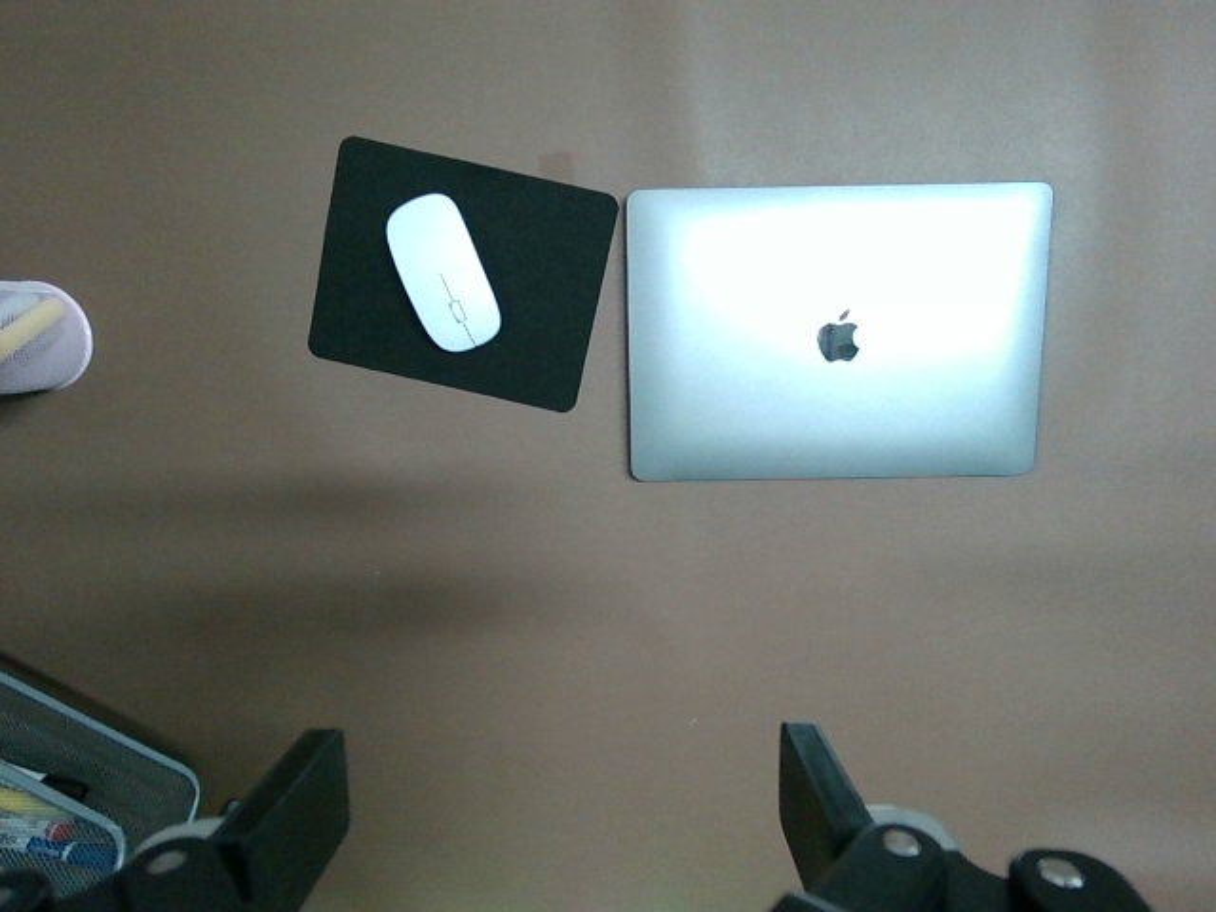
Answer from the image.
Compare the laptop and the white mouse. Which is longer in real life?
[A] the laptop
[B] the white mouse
A

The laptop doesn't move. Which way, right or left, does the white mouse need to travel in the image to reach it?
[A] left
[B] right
B

